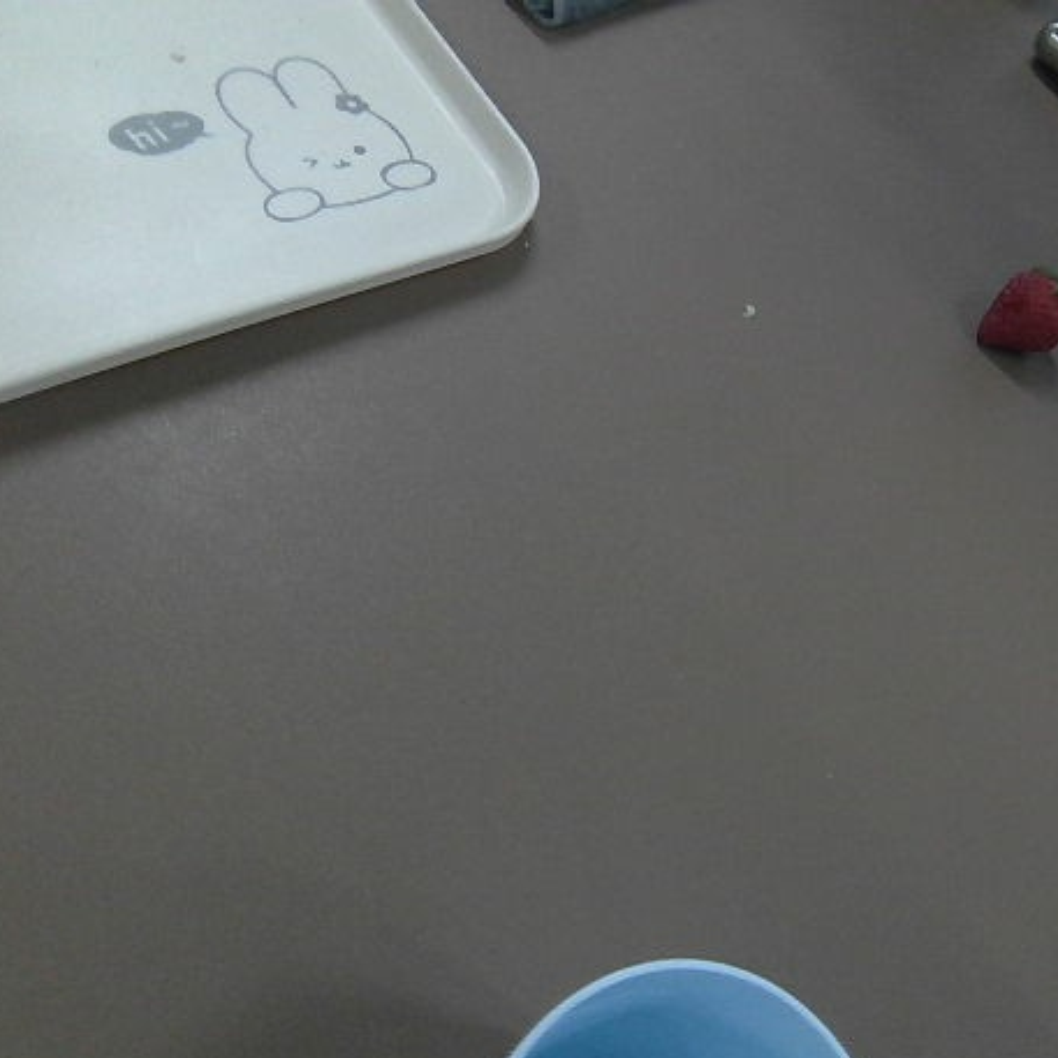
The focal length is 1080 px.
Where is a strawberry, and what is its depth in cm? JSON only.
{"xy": [1036, 311], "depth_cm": 43.5}
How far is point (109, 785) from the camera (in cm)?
26.3
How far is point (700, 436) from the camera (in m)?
0.379
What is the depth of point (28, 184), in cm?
33.6
